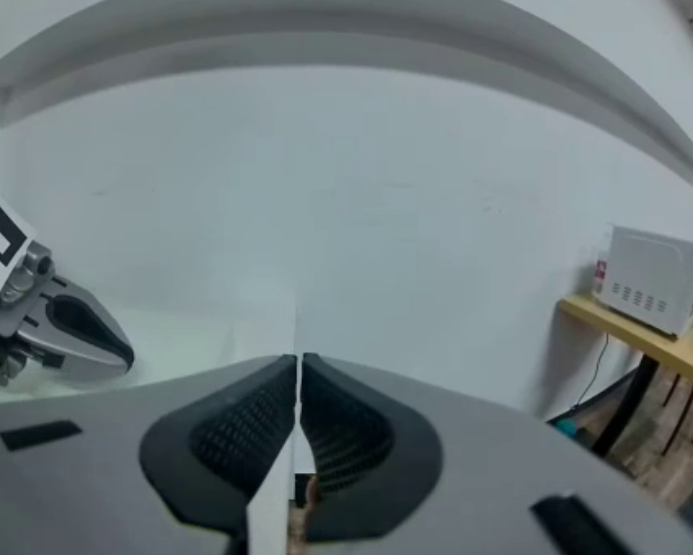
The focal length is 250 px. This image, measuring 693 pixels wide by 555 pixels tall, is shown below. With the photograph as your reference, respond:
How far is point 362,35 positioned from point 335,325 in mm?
718

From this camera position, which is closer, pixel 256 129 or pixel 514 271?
pixel 256 129

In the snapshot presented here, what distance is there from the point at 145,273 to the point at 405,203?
2.210 feet

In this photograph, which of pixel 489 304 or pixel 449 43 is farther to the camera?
pixel 489 304

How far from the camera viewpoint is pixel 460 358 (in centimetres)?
72.9

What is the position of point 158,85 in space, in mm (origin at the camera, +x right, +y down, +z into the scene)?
(-442, -450, 373)

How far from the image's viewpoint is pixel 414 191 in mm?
553

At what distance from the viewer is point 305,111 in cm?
45.9

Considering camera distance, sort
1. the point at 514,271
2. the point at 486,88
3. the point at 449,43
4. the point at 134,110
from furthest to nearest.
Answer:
the point at 514,271, the point at 486,88, the point at 449,43, the point at 134,110

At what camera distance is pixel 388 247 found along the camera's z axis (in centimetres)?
58.4

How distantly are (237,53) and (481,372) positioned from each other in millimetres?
1137

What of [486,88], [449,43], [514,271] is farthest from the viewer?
[514,271]

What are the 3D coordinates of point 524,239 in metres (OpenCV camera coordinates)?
(0.514, -0.093, 0.645)

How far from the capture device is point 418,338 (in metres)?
0.678

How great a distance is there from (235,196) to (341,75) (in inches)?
14.64

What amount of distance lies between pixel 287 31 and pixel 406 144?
0.393 m

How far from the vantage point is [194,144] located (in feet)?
1.442

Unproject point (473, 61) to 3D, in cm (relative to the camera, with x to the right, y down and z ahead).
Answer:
(36.0, -54.0, 47.3)

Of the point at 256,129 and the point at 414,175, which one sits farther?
the point at 414,175

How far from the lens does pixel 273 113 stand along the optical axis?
44.9cm

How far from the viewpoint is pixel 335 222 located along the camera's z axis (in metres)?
0.546

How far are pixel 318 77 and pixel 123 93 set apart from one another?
1.680 ft

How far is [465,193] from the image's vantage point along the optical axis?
1.886 feet
